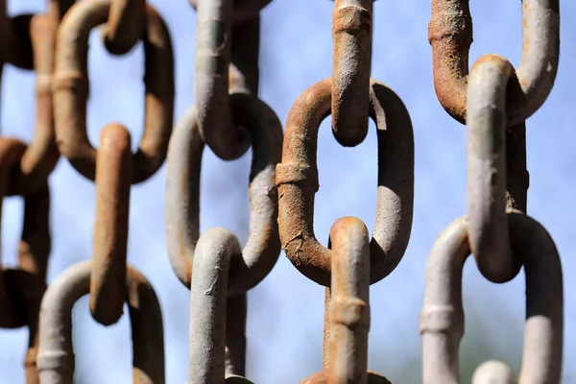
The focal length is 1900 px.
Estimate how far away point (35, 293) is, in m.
0.589
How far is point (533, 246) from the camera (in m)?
0.455
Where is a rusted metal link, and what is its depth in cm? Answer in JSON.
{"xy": [490, 168], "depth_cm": 44.7}
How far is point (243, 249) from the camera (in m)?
0.514
